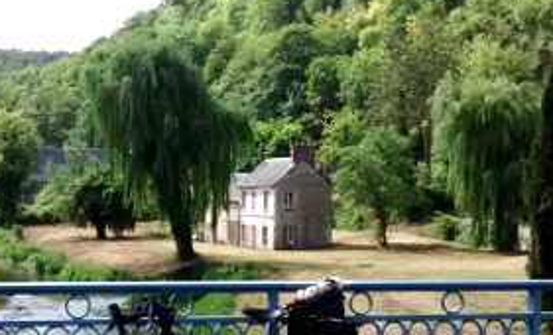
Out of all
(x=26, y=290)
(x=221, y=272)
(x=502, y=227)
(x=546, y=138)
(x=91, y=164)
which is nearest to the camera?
(x=26, y=290)

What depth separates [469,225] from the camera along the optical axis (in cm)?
5424

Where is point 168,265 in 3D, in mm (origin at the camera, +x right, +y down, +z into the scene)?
(-4627, 4164, 42411)

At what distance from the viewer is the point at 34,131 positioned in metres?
73.4

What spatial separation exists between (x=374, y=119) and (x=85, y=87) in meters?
37.8

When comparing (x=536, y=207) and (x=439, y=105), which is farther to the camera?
(x=439, y=105)

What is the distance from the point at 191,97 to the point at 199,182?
138 inches

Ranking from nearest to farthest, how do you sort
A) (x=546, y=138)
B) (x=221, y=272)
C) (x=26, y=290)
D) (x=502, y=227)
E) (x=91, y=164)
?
1. (x=26, y=290)
2. (x=546, y=138)
3. (x=221, y=272)
4. (x=502, y=227)
5. (x=91, y=164)

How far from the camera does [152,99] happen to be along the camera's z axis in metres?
40.4

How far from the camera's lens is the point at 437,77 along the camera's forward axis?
73106 mm

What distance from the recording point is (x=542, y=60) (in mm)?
77951

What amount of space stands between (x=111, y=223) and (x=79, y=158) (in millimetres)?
8194

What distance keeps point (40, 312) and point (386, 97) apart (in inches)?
1960

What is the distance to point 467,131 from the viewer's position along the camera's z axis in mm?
49099

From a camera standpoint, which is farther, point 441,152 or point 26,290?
point 441,152

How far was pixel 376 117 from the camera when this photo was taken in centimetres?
7487

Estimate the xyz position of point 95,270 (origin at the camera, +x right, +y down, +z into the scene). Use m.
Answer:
(-7.57, 4.32, 41.29)

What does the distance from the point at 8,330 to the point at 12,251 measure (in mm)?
46275

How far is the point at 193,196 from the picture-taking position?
136 feet

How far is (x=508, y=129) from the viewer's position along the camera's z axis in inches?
1946

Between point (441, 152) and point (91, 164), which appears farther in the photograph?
point (91, 164)

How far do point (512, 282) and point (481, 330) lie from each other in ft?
1.42

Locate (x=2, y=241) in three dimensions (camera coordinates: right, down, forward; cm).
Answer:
(-1549, 418, 5555)
